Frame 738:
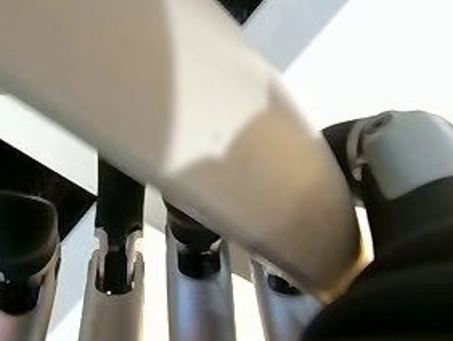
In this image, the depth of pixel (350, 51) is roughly 29.6 cm.
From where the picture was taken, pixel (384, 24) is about 29.5 cm away.
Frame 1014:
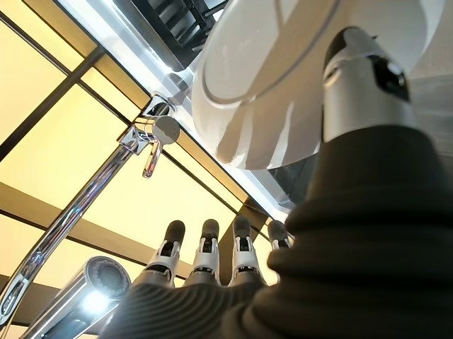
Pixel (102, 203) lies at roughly 42.3 cm from the camera.
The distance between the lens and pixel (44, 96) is 33.2 cm.
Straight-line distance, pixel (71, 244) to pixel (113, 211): 8.8 cm.
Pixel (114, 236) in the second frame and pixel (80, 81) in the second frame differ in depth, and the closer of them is pixel (80, 81) in the second frame.
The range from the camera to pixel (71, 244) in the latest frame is 40.3 cm.
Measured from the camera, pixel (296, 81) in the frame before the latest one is 29.1 cm away.
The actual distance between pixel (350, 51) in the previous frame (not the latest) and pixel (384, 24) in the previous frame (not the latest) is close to 2.3 cm.
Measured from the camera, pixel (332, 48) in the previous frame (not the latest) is 29.0 cm away.
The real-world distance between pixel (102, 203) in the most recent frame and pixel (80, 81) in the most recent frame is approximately 22.0 cm.
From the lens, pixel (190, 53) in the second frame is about 28.9 cm away.
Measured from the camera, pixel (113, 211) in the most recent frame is 43.9 cm away.
